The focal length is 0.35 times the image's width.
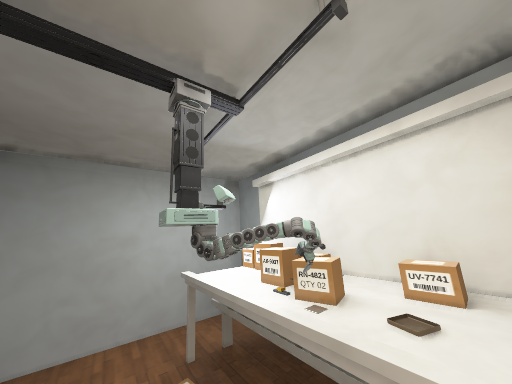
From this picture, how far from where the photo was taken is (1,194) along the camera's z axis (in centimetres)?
224.9

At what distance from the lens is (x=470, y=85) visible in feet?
4.956

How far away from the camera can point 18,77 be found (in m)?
1.356

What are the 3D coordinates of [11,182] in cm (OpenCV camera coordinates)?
(-286.4, -11.1, 231.1)

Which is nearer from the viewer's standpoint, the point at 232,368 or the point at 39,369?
the point at 232,368

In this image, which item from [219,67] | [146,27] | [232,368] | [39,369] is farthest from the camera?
[39,369]

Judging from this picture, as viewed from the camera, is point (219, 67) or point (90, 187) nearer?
point (219, 67)

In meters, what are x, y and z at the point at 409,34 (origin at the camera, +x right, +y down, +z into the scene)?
(0.933, -0.957, 1.199)

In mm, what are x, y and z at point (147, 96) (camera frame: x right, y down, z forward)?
(-881, -776, 1603)

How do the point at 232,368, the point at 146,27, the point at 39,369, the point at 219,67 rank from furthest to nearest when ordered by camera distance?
the point at 39,369, the point at 232,368, the point at 219,67, the point at 146,27

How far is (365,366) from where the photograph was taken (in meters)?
0.675

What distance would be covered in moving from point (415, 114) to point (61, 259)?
4.025 meters

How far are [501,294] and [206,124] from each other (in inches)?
101.52

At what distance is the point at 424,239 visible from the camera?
5.085 ft

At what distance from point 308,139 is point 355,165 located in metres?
0.712

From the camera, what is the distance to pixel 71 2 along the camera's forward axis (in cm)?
95.0

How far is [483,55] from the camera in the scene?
1380 mm

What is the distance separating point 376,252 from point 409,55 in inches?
61.57

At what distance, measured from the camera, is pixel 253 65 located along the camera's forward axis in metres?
1.361

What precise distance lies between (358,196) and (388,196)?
0.268 m

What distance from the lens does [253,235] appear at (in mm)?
1023

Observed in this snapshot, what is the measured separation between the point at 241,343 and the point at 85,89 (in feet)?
10.071
